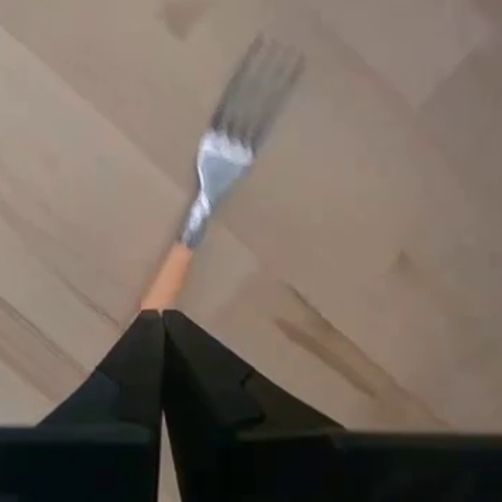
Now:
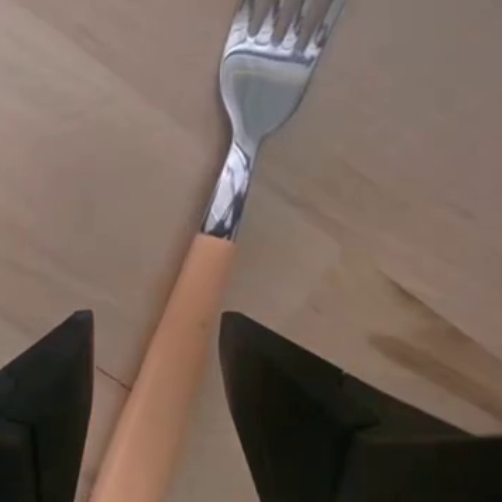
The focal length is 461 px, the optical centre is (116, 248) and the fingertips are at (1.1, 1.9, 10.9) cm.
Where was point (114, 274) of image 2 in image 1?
[125, 260]
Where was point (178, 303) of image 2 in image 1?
[159, 281]
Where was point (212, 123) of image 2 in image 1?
[190, 178]
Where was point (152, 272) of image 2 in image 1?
[147, 262]
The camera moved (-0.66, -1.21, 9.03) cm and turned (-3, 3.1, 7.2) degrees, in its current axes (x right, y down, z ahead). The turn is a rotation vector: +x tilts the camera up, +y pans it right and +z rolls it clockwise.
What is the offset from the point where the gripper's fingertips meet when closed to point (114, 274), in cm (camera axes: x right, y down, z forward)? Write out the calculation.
Same point in image 1: (125, 260)
Lens distortion: small
Corrected for the turn = (125, 260) rotated by (3, -3.1, -7.2) degrees = (100, 236)
Parallax in y = 236 - 274 = -38 px
Pixels from centre = 236 - 248 = -12 px
Depth = (focal length * move down - pixels from centre * move ahead) / parallax = (461 * (-1.21) - (-12) * 9.03) / (-38) = (-557.81 - (-108.36)) / (-38) = -449.45 / (-38) = 11.8 cm
Right of the camera = (x - centre x) * depth / focal length = (114 - 116) * 11.8 / 461 = -0.1 cm
Down from the camera = (y - centre y) * depth / focal length = (274 - 248) * 11.8 / 461 = 0.7 cm
Offset = (right, down, depth) - fingertips = (-0.1, 0.7, 11.8) - (1.1, 1.9, 10.9) = (-1.2, -1.2, 0.9) cm
Would the fingertips close on that exact spot? maybe
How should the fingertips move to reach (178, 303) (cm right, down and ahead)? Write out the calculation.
Same point in image 1: (159, 281)
Lens distortion: small
Corrected for the turn = (159, 281) rotated by (3, -3.1, -7.2) degrees = (136, 253)
Parallax in y = 253 - 303 = -50 px
Pixels from centre = 253 - 248 = 5 px
Depth = (focal length * move down - pixels from centre * move ahead) / parallax = (461 * (-1.21) - 5 * 9.03) / (-50) = (-557.81 - 45.15) / (-50) = -602.96 / (-50) = 12.1 cm
Right of the camera = (x - centre x) * depth / focal length = (178 - 116) * 12.1 / 461 = 1.6 cm
Down from the camera = (y - centre y) * depth / focal length = (303 - 248) * 12.1 / 461 = 1.4 cm
Offset = (right, down, depth) - fingertips = (1.6, 1.4, 12.1) - (1.1, 1.9, 10.9) = (0.5, -0.5, 1.2) cm
Would the fingertips close on that exact spot? maybe
